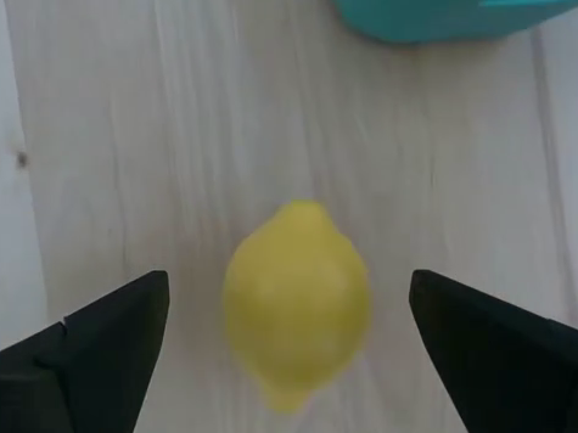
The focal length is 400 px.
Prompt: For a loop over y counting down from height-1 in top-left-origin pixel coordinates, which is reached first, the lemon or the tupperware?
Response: The lemon.

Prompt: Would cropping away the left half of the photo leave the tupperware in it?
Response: Yes.

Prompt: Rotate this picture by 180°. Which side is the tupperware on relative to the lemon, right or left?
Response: Left.

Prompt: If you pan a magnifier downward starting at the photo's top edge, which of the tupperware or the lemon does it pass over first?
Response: The tupperware.

